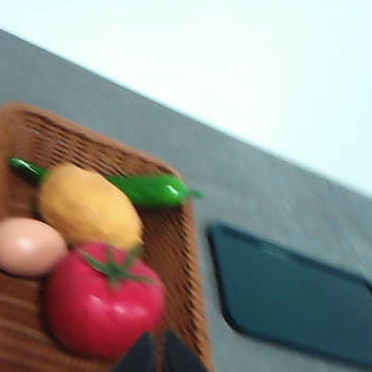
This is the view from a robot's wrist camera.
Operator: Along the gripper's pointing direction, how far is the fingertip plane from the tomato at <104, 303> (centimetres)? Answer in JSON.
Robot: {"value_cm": 16.8}
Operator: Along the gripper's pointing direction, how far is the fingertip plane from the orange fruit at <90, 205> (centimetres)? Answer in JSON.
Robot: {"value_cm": 26.7}
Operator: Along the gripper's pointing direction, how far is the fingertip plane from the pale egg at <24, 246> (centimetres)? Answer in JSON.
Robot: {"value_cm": 22.1}
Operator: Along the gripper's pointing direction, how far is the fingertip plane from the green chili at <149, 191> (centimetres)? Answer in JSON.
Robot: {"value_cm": 33.2}
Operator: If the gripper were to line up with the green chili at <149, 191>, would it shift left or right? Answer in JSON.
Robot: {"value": "left"}
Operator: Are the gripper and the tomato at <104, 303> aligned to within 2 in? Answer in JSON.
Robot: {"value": false}
